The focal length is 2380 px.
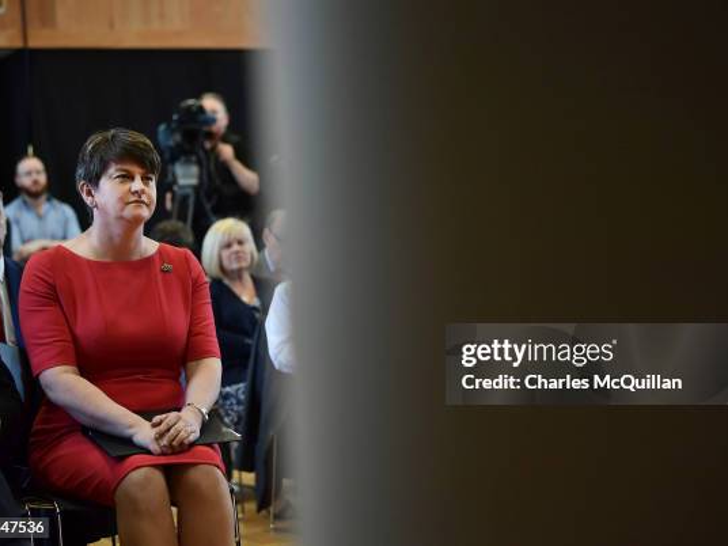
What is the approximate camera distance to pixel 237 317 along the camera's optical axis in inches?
375

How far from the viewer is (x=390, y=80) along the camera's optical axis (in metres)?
1.66

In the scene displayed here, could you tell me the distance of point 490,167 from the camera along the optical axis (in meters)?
1.72

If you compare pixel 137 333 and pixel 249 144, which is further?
pixel 249 144

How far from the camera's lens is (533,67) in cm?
174

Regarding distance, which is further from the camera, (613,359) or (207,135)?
(207,135)

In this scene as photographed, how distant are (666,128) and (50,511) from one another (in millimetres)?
3695

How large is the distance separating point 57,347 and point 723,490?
3.61 m

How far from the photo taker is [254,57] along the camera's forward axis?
1711 millimetres

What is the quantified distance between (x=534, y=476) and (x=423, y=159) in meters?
0.28

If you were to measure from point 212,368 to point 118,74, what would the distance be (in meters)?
11.2

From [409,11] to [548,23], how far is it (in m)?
0.13

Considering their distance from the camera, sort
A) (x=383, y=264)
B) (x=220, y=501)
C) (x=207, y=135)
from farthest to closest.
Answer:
1. (x=207, y=135)
2. (x=220, y=501)
3. (x=383, y=264)

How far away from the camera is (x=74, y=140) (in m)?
16.4

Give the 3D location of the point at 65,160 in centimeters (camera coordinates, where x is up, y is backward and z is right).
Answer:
(77, -1638, -205)

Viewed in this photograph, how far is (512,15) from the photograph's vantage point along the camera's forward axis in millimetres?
1724

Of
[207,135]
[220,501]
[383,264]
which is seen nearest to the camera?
[383,264]

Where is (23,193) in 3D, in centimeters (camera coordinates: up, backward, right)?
(47, -1401, -200)

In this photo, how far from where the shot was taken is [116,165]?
544 centimetres

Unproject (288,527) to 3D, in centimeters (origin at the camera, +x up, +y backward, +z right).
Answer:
(-90, -838, -27)

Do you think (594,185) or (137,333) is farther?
(137,333)

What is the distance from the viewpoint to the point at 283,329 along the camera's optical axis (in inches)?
266
